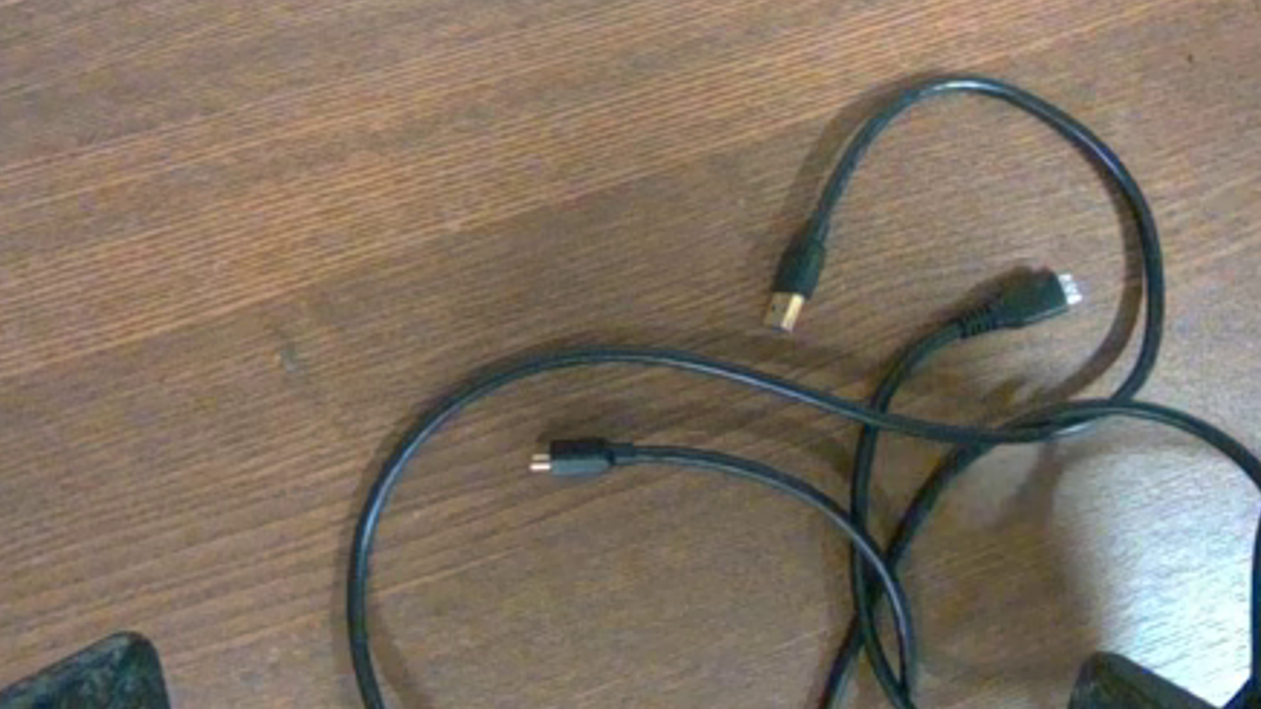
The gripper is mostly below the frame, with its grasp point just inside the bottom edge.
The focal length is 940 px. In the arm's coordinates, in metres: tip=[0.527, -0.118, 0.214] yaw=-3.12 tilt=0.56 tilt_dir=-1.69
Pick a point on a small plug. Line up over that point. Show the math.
Small plug: pixel (571, 458)
Spot straight below the gripper: (571, 529)
Offset right in the image ≈ 0.000 m
Offset up in the image ≈ 0.024 m
Image right, in the arm's axes = (cos(yaw), sin(yaw)) = (cos(-3.12), sin(-3.12)) = (-1.000, -0.022)
Image up, in the arm's axes = (-sin(yaw), cos(yaw)) = (0.022, -1.000)
Move = offset right * image right + offset up * image up = 0.000 * (-1.000, -0.022) + 0.024 * (0.022, -1.000) = (0.001, -0.024) m
Goal = tip + move = (0.527, -0.118) + (0.001, -0.024) = (0.528, -0.142) m
Length of the move = sqrt(0.001^2 + (-0.024)^2) = 0.024 m
Lined up before moving (within 0.02 m)? 0.024 >= 0.02, so no
